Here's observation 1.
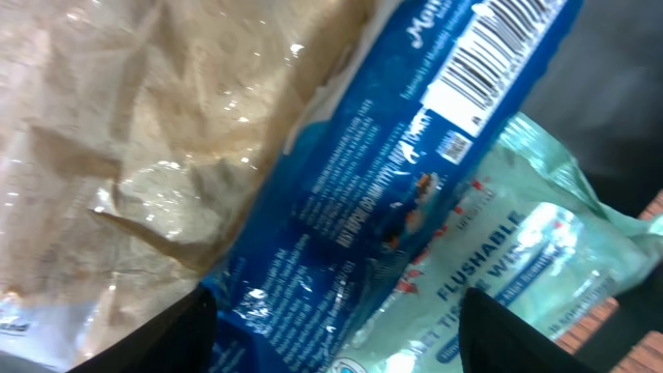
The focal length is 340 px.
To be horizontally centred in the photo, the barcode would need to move left.
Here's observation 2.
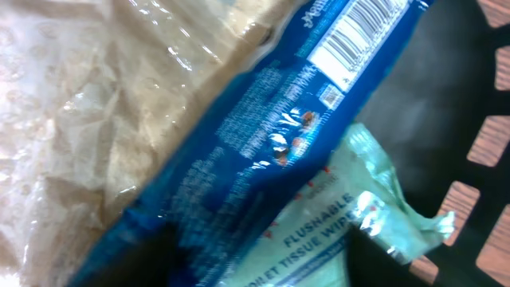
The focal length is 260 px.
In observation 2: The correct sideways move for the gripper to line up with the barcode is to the right.
